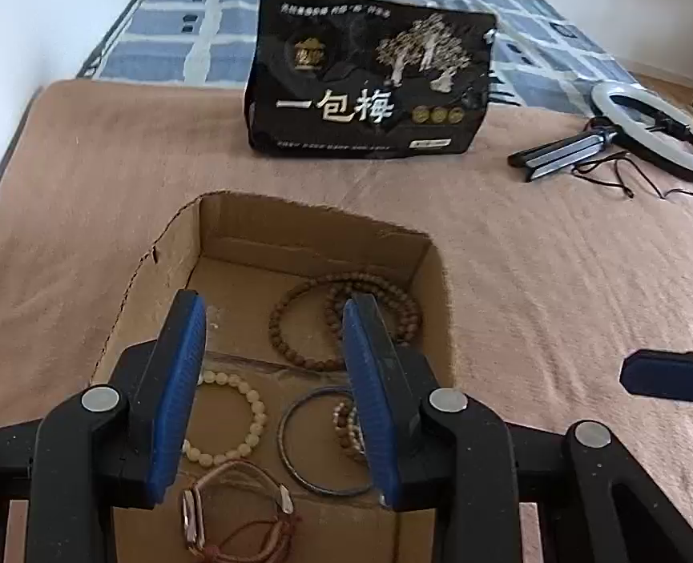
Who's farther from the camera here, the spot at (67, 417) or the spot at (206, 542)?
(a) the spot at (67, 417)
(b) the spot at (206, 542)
(b)
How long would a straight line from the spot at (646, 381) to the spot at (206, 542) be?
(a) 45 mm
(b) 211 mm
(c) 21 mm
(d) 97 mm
(b)
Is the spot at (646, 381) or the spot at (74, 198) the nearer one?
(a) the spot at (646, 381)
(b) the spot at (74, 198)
(a)
